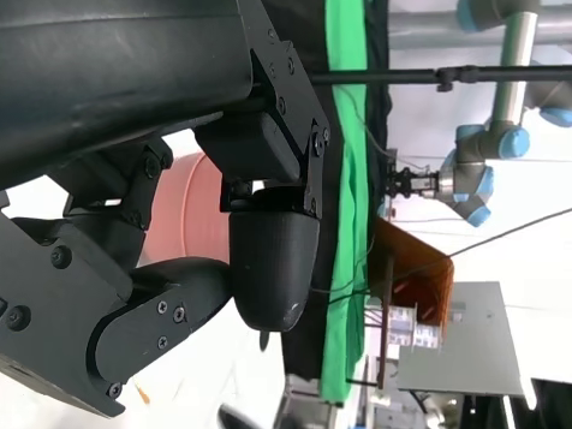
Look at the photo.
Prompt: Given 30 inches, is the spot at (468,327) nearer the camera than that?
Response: No

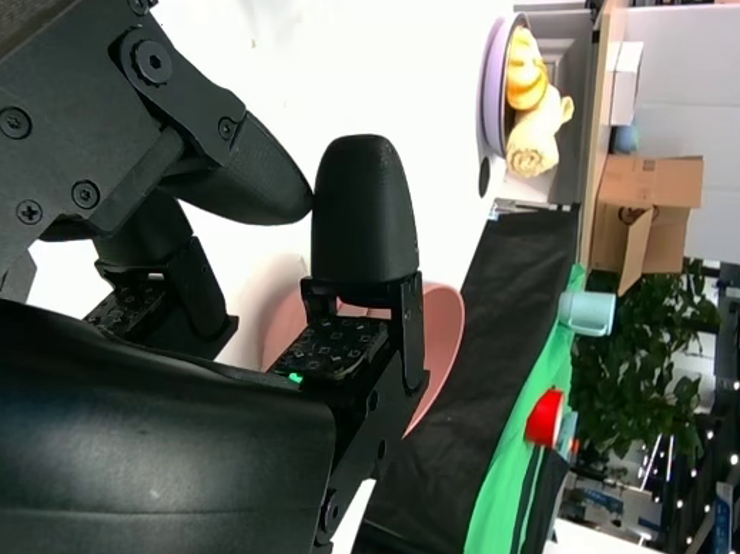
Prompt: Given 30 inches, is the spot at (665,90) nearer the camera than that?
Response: No

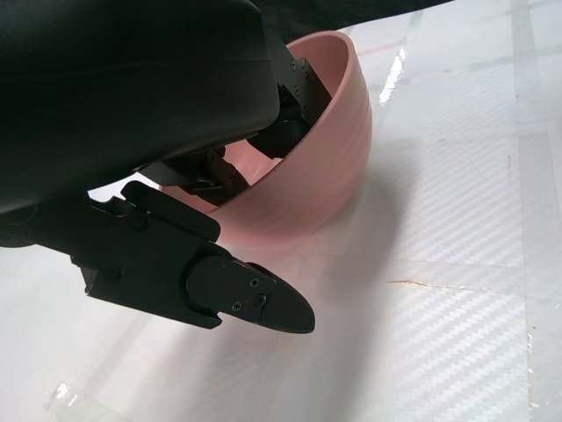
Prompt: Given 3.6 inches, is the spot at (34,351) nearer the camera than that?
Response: No

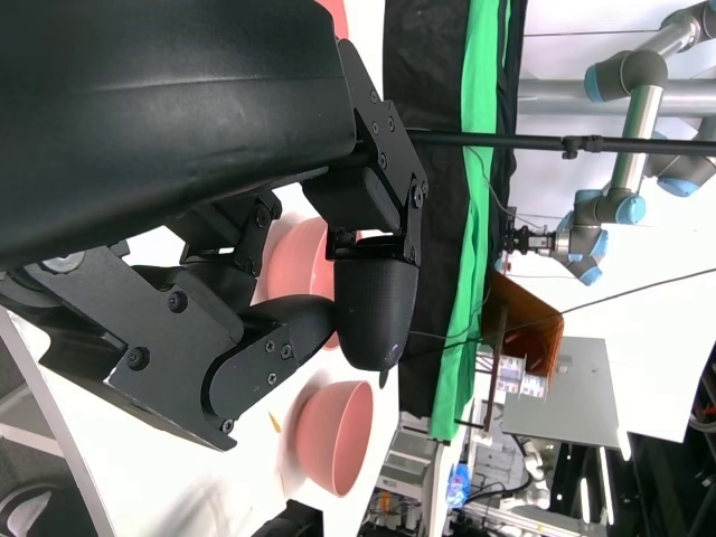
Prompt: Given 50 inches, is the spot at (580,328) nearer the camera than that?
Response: No

